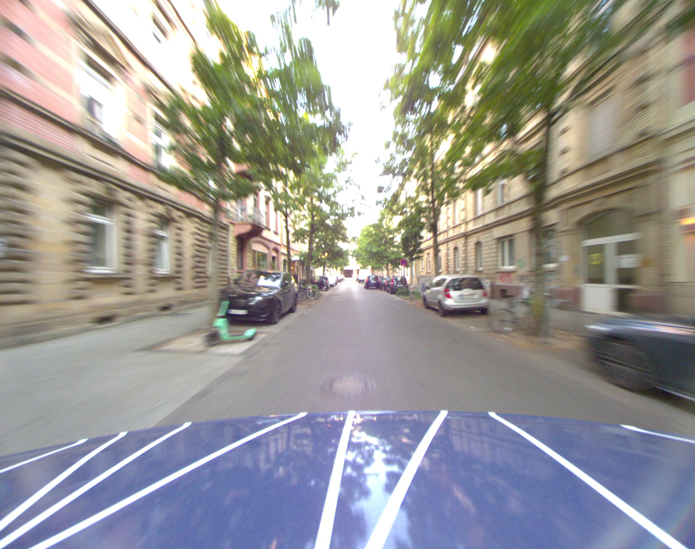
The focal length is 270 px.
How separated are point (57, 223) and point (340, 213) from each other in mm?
15571

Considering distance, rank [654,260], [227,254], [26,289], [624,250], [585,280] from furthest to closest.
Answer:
[227,254], [585,280], [624,250], [654,260], [26,289]

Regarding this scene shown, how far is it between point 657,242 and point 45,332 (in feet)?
48.7

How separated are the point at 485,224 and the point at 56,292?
18.4 meters

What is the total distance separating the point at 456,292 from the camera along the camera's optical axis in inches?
390

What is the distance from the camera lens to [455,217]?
69.1 feet

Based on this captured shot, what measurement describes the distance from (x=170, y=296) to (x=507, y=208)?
15872mm

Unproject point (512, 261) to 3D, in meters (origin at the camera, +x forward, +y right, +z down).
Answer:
(14.55, 8.93, -0.72)

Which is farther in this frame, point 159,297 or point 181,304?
point 181,304

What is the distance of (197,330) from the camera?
28.4 ft

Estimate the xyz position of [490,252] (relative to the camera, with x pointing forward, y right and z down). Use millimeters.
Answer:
(15804, 8384, -1271)

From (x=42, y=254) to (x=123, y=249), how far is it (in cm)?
201

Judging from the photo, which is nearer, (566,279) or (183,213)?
(566,279)

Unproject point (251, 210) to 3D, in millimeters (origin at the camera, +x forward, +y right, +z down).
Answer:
(16049, -5565, -3727)

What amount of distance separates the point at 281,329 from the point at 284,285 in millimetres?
1842

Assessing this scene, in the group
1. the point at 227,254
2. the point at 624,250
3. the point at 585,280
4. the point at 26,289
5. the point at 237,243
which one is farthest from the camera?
the point at 237,243

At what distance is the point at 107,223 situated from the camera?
791 cm

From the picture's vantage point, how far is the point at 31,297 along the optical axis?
585cm

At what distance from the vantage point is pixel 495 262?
50.4 ft

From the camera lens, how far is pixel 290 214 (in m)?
14.3

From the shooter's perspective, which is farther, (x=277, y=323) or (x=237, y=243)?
(x=237, y=243)

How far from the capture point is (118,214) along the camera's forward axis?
7.96 m

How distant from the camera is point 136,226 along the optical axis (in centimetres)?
866
